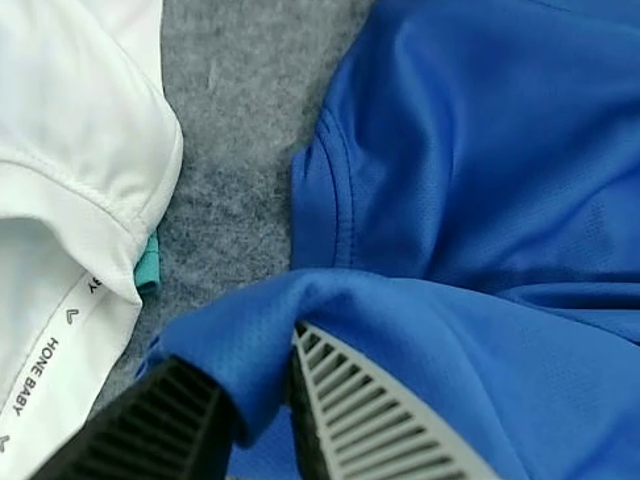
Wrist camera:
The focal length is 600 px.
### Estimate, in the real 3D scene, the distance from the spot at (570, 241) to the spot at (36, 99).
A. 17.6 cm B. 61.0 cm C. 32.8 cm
A. 17.6 cm

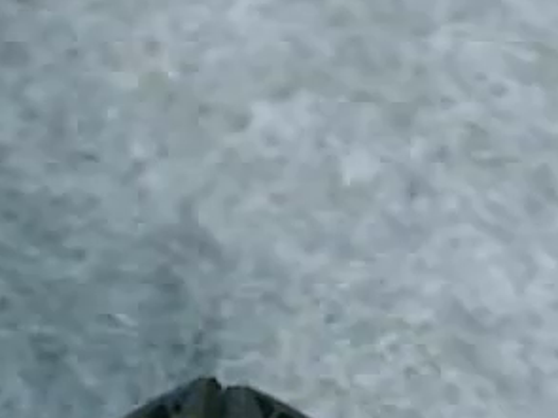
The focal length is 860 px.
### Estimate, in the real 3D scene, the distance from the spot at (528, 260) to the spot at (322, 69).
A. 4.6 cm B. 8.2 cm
A. 4.6 cm

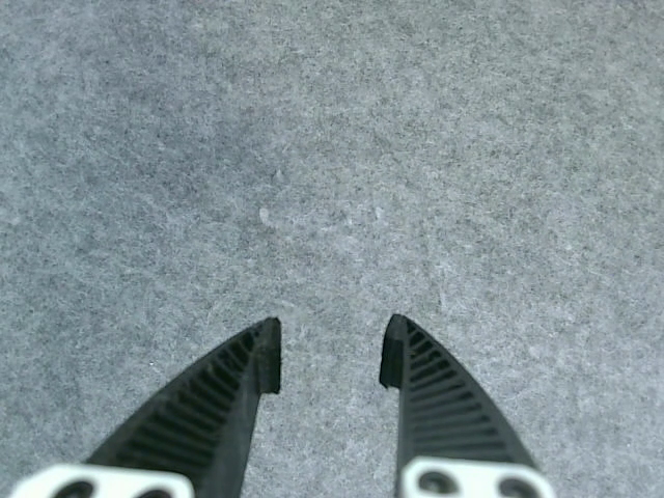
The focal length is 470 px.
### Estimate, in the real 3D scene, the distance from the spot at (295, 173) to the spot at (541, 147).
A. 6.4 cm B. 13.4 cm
B. 13.4 cm

